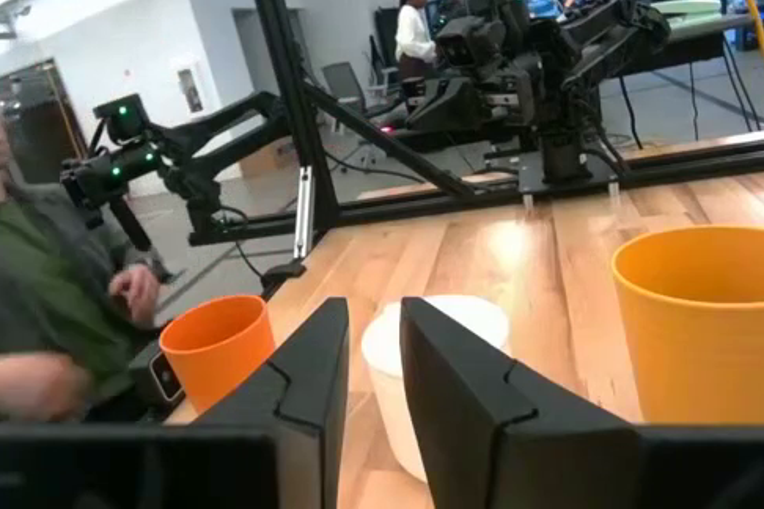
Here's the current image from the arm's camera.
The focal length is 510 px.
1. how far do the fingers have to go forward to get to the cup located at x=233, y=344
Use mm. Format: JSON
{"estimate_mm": 195}
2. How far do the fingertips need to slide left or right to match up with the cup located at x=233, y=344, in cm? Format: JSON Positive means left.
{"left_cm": 7.7}
